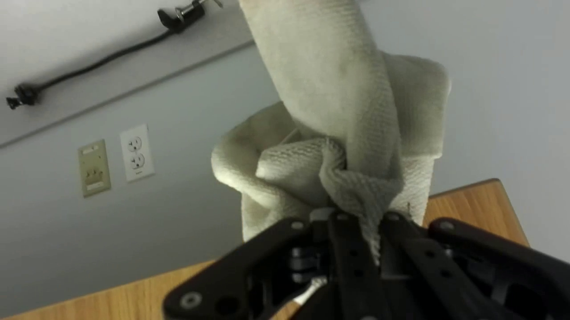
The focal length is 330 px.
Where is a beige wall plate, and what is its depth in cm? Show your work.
Pixel: (94, 165)
Edge pixels: (90, 144), (97, 193)
Size in pixels = √((97 − 90)² + (193 − 144)²) = 49 px
True size ≈ 11.8 cm
Distance = focal length × true size / size in pixels = 330 × 11.8 / 49 = 79.5 cm
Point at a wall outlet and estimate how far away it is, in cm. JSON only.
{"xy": [135, 146], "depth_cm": 72.5}
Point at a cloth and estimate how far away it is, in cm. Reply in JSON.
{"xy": [337, 148], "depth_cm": 14.8}
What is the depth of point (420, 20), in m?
0.629
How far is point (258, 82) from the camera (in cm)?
68.8
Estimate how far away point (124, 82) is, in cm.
76.8
